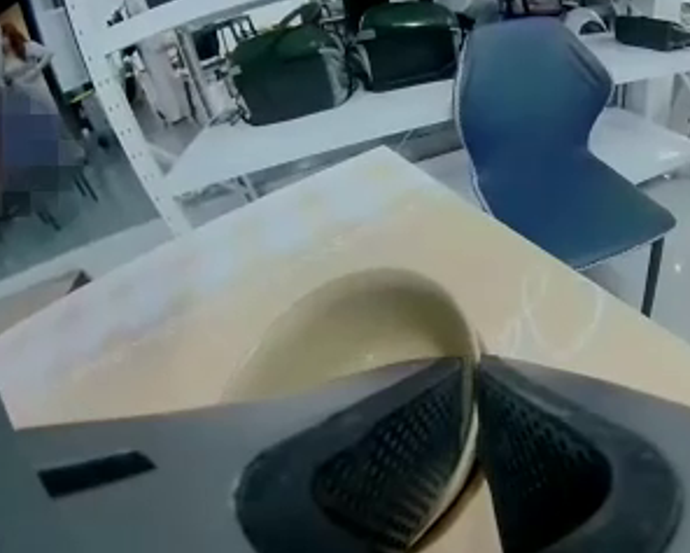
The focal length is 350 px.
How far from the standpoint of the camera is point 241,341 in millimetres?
268

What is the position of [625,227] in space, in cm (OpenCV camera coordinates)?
(58.7, -7.7, 58.4)

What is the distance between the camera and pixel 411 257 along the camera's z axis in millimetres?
268

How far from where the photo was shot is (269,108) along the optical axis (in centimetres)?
93.8

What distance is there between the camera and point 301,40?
2.687 ft

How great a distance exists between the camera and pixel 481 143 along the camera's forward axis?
77.7 centimetres

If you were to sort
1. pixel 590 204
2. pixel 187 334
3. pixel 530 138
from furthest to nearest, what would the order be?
1. pixel 530 138
2. pixel 590 204
3. pixel 187 334

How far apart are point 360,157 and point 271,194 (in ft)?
0.372

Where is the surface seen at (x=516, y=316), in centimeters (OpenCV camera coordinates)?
(10.1, 2.8, 19.9)

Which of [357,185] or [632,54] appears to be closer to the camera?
[357,185]

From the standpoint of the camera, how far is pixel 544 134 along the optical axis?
75.4 cm

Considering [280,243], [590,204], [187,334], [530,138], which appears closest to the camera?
[187,334]

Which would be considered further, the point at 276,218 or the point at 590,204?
the point at 590,204

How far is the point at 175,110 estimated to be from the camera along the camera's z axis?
3173 mm

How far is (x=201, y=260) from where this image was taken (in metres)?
0.361

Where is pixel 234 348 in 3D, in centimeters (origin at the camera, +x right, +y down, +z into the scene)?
(-7.8, 5.1, 26.5)

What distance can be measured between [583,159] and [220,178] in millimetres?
976

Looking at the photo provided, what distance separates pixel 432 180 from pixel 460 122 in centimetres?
50.5

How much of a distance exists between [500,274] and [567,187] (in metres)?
0.692

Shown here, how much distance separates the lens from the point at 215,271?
340mm

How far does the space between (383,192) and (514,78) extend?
0.628 m

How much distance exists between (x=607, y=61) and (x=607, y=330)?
1210mm

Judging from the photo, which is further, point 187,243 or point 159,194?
point 159,194
